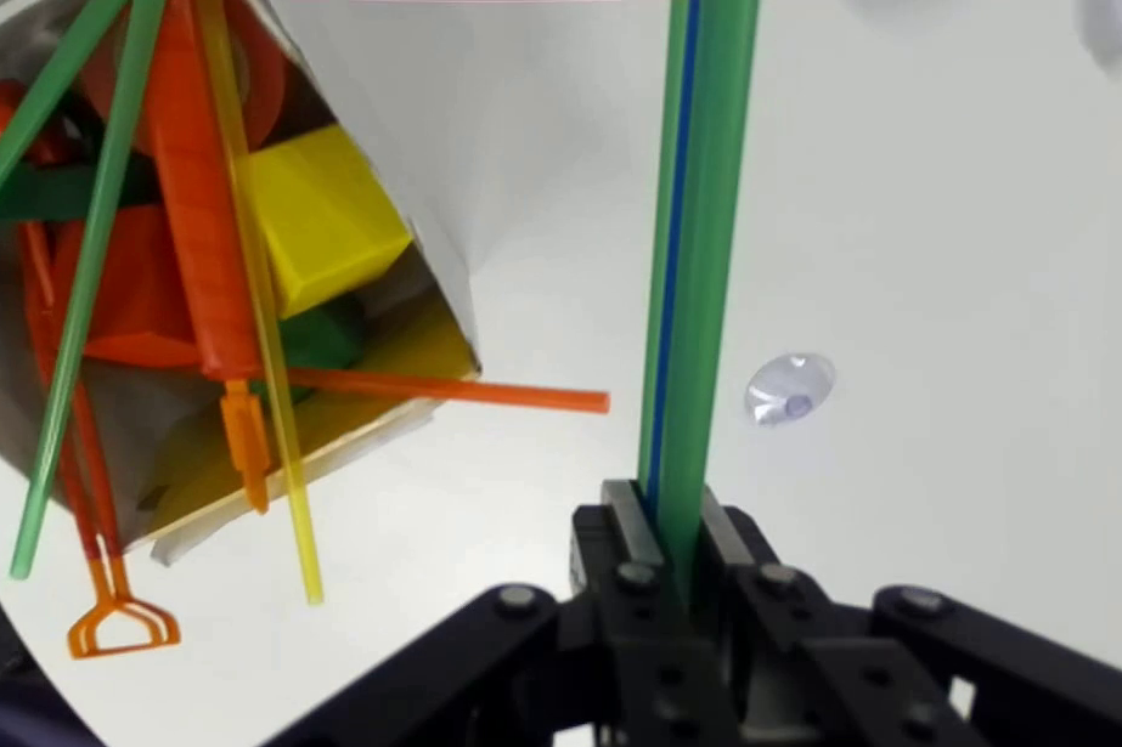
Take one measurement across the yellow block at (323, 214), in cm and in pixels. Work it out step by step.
True size ~ 4.6 cm
Opposite edges: (265, 236), (384, 193)
Apparent size = sqrt((384 - 265)**2 + (236 - 193)**2) = 127 px
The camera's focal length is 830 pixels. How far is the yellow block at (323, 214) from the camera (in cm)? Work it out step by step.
Distance from the camera = focal length * true size / apparent size = 830 * 4.6 / 127 = 30.1 cm
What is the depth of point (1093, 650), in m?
0.586
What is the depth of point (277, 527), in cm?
47.3
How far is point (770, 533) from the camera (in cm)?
50.3
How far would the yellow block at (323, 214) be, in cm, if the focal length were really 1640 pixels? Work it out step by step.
Distance from the camera = focal length * true size / apparent size = 1640 * 4.6 / 127 = 59.4 cm
